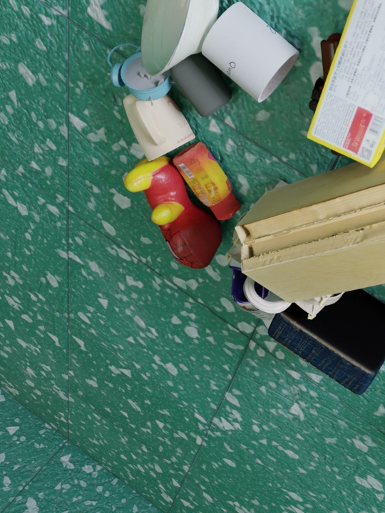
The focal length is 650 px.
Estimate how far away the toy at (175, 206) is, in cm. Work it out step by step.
Edges: (139, 161), (210, 262)
Real size ≈ 21.5 cm
Size in pixels = √((210 − 139)² + (262 − 161)²) = 123 px
Depth = focal length × real size ÷ size in pixels = 650 × 21.5 ÷ 123 = 113.6 cm
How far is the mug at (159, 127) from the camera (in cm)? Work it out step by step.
Edges: (132, 94), (162, 155)
Real size ≈ 10.7 cm
Size in pixels = √((162 − 132)² + (155 − 94)²) = 68 px
Depth = focal length × real size ÷ size in pixels = 650 × 10.7 ÷ 68 = 102.3 cm
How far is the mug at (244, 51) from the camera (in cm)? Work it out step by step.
Edges: (215, 21), (283, 79)
Real size ≈ 11.9 cm
Size in pixels = √((283 − 215)² + (79 − 21)²) = 89 px
Depth = focal length × real size ÷ size in pixels = 650 × 11.9 ÷ 89 = 86.9 cm
